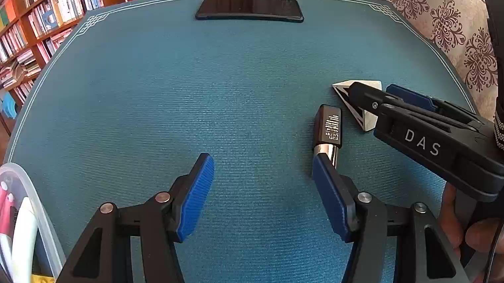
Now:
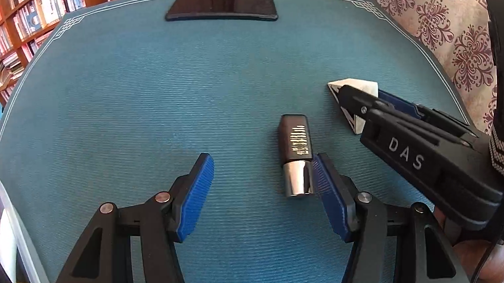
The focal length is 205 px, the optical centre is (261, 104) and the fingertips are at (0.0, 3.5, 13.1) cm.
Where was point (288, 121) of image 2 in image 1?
[324, 110]
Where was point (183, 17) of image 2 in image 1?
[212, 16]
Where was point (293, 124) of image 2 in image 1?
[328, 113]
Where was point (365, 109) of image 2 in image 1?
[376, 105]
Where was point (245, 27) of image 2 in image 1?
[271, 28]
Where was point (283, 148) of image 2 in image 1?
[316, 135]
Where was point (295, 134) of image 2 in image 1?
[329, 121]
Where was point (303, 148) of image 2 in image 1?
[334, 134]
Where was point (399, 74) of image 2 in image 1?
[415, 74]
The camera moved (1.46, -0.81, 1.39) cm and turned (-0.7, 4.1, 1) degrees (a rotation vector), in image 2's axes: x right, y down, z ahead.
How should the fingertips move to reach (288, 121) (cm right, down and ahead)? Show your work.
In image 1: (324, 110)
Lens distortion: too large to triangulate
Depth ≈ 14.4 cm
Right of the camera = (x − centre x) × depth ÷ focal length = (288 − 261) × 14.4 ÷ 205 = 1.9 cm
Down from the camera = (y − centre y) × depth ÷ focal length = (121 − 104) × 14.4 ÷ 205 = 1.2 cm
From the fingertips = (right, down, depth) − fingertips = (1.9, 1.2, 14.4) − (0.0, 3.5, 13.1) = (1.9, -2.3, 1.3) cm
Between the fingers? no
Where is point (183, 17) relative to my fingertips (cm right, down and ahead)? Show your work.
In image 1: (212, 16)
Lens distortion: too large to triangulate
Depth ≈ 25.5 cm
Right of the camera ≈ -11.0 cm
Down from the camera ≈ -12.4 cm
From the fingertips = (right, down, depth) − fingertips = (-11.0, -12.4, 25.5) − (0.0, 3.5, 13.1) = (-11.0, -15.9, 12.4) cm
Between the fingers? no
